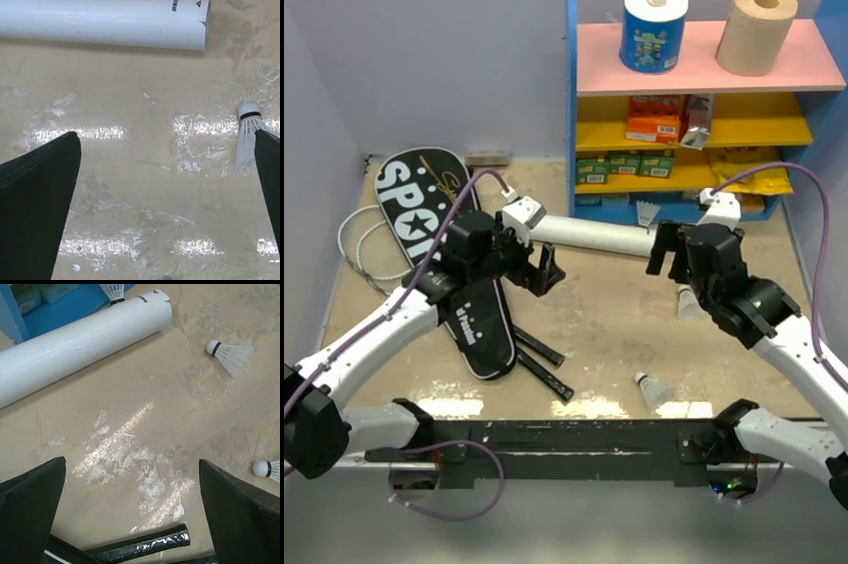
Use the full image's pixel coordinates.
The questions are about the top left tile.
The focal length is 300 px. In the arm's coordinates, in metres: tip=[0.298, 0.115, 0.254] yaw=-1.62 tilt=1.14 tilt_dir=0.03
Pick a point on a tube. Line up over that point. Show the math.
Tube: at (71, 19)
Going straight down, the gripper lands at: (200, 163)
Gap right in the image ~ -0.152 m
Gap up in the image ~ 0.177 m
Image right, in the arm's axes = (cos(yaw), sin(yaw)) = (cos(-1.62), sin(-1.62)) = (-0.049, -0.999)
Image up, in the arm's axes = (-sin(yaw), cos(yaw)) = (0.999, -0.049)
Move = gap right * image right + gap up * image up = -0.152 * (-0.049, -0.999) + 0.177 * (0.999, -0.049) = (0.184, 0.143) m
New position = tip + move = (0.298, 0.115) + (0.184, 0.143) = (0.482, 0.258) m
Distance to move = sqrt(0.184**2 + 0.143**2) = 0.233 m
Lined up before the move (within 0.02 m)? 0.233 >= 0.02, so no
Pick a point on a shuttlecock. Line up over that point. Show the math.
Shuttlecock: at (249, 135)
Going straight down, the gripper lands at: (200, 163)
Gap right in the image ~ 0.059 m
Gap up in the image ~ 0.030 m
Image right, in the arm's axes = (cos(yaw), sin(yaw)) = (cos(-1.62), sin(-1.62)) = (-0.049, -0.999)
Image up, in the arm's axes = (-sin(yaw), cos(yaw)) = (0.999, -0.049)
Move = gap right * image right + gap up * image up = 0.059 * (-0.049, -0.999) + 0.030 * (0.999, -0.049) = (0.027, -0.060) m
New position = tip + move = (0.298, 0.115) + (0.027, -0.060) = (0.325, 0.055) m
Distance to move = sqrt(0.027**2 + (-0.060)**2) = 0.066 m
Lined up before the move (within 0.02 m)? 0.066 >= 0.02, so no
